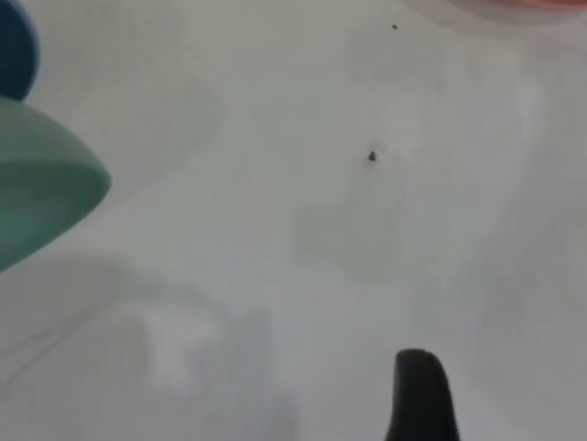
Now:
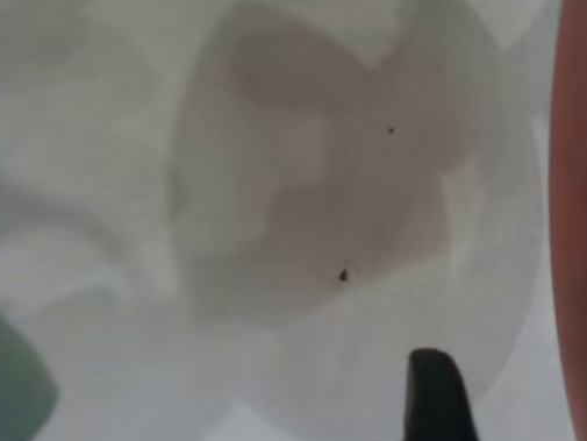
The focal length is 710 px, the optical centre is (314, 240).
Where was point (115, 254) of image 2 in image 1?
[178, 161]
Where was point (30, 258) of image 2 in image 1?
[115, 171]
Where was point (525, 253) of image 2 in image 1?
[547, 119]
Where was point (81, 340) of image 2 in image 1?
[164, 229]
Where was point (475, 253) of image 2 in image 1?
[496, 125]
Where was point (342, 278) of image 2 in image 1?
[372, 159]
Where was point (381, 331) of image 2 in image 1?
[416, 202]
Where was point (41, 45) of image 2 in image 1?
[94, 9]
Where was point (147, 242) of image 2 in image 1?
[201, 149]
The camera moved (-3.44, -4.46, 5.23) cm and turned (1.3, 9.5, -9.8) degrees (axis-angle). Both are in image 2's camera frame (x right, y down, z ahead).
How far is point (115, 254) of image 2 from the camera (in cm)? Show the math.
In image 1: (178, 161)
Lens distortion: small
Without the rotation = (178, 161) rotated by (-1.3, -9.5, 9.8) degrees = (67, 141)
Shift in y = 141 - 254 = -113 px
Pixels from centre = 141 - 240 = -99 px
Depth = (focal length * move down - pixels from centre * move ahead) / shift = (710 * (-4.46) - (-99) * 5.23) / (-113) = (-3166.6 - (-517.77)) / (-113) = -2648.83 / (-113) = 23.4 cm
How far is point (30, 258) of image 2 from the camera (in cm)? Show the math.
In image 1: (115, 171)
Lens distortion: small
Without the rotation = (115, 171) rotated by (-1.3, -9.5, 9.8) degrees = (-4, 138)
Shift in y = 138 - 258 = -120 px
Pixels from centre = 138 - 240 = -102 px
Depth = (focal length * move down - pixels from centre * move ahead) / shift = (710 * (-4.46) - (-102) * 5.23) / (-120) = (-3166.6 - (-533.46)) / (-120) = -2633.14 / (-120) = 21.9 cm
